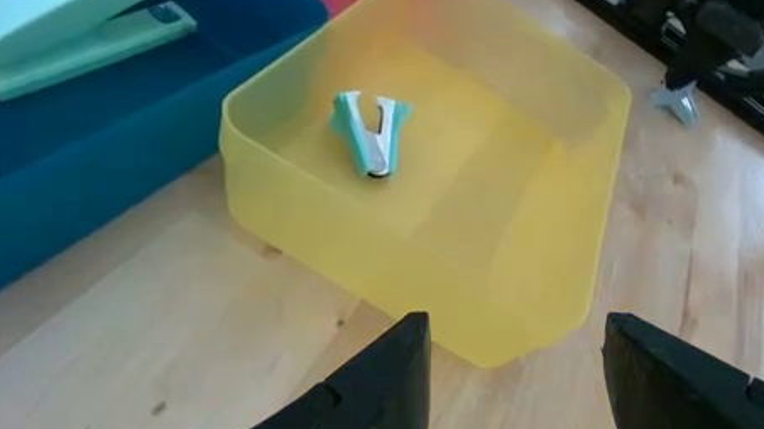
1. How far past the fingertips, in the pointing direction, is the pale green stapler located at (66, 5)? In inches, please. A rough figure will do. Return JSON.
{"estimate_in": 7}
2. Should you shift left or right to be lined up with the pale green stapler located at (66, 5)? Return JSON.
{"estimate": "left"}
